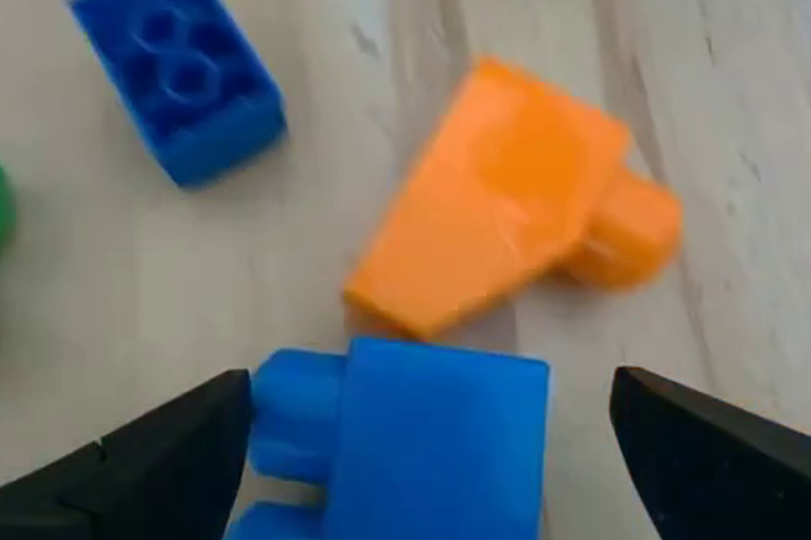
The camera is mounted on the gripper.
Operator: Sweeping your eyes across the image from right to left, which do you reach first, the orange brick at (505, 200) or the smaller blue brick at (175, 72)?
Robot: The orange brick.
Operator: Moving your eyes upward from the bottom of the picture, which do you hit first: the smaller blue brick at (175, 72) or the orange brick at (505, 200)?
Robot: The orange brick.
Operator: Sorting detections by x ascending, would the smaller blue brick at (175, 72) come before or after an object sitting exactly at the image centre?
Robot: Before.
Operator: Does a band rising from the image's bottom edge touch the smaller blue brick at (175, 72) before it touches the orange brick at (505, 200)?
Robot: No.
